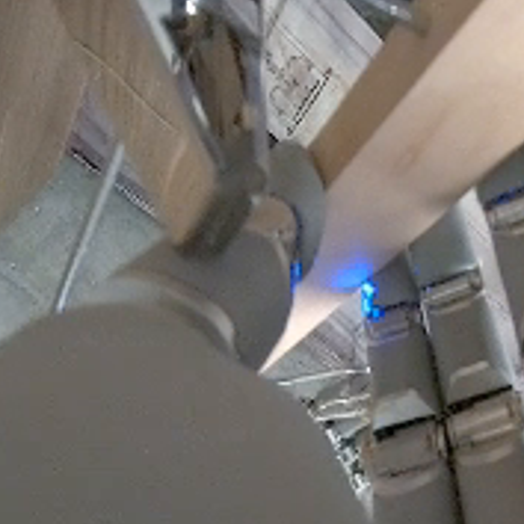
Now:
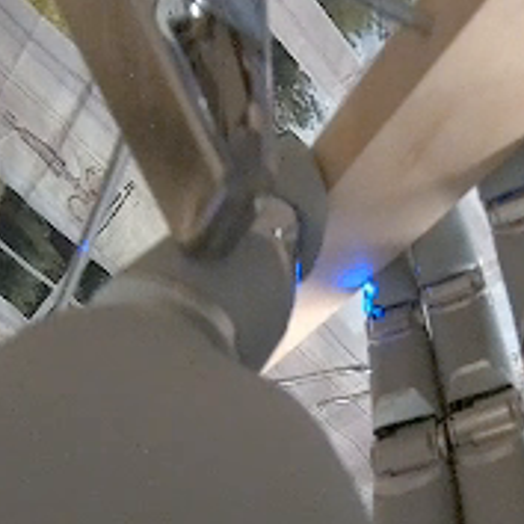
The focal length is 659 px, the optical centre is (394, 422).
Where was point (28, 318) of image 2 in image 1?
hidden
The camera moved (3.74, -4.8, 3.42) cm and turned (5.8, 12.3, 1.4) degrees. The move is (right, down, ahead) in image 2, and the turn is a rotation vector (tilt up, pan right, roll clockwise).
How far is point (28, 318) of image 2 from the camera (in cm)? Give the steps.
Match in image 1: hidden, so can't triangulate
Depth ≈ 82.6 cm
